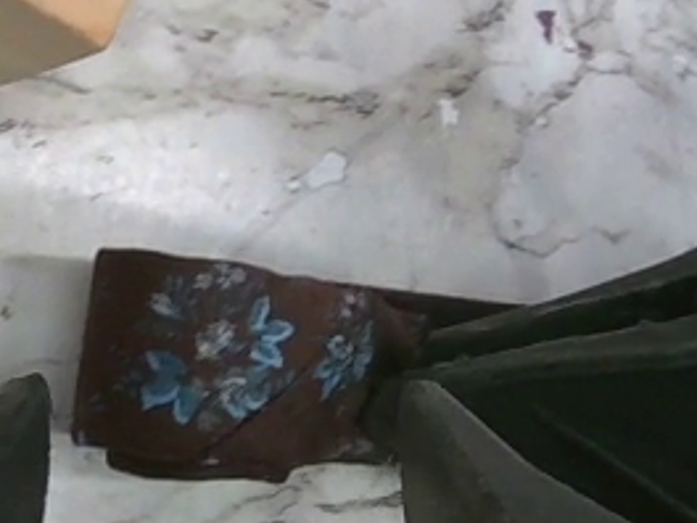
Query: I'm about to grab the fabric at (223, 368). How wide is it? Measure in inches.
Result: 1.5 in
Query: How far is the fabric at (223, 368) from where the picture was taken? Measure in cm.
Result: 17.6 cm
